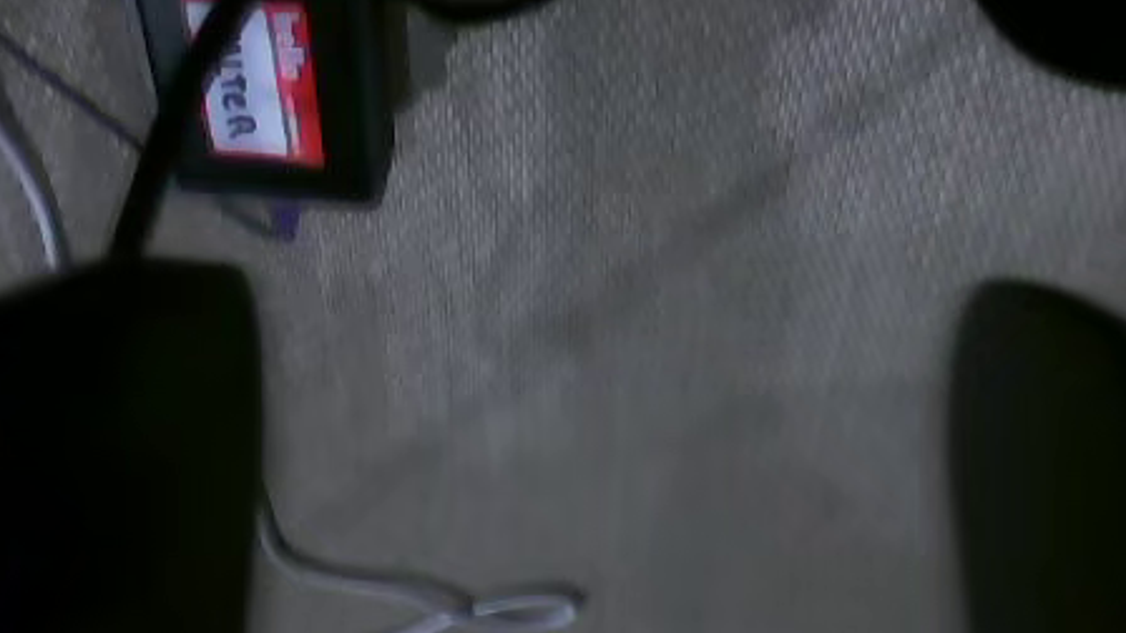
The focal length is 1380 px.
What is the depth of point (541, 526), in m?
0.925
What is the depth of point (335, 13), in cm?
58.8
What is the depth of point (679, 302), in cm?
78.3
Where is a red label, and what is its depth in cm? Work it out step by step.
Location: (265, 126)
Endpoints: (263, 1), (263, 159)
Apparent size = 159 - 1 = 158 px
Physical size ≈ 7.1 cm
Depth = focal length * physical size / apparent size = 1380 * 7.1 / 158 = 62.0 cm
